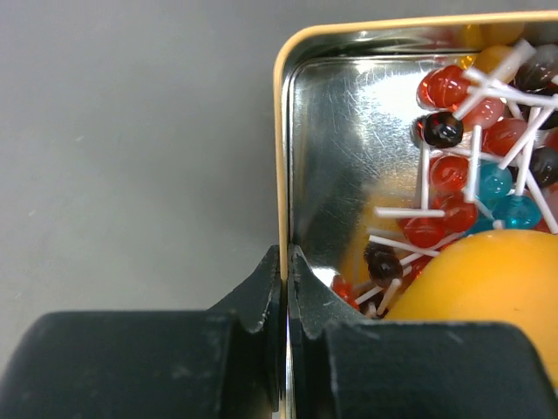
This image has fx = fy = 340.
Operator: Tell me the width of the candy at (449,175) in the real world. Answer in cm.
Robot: I'd put it at 1.3 cm.
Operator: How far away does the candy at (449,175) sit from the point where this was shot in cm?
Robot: It's about 13.0 cm away.
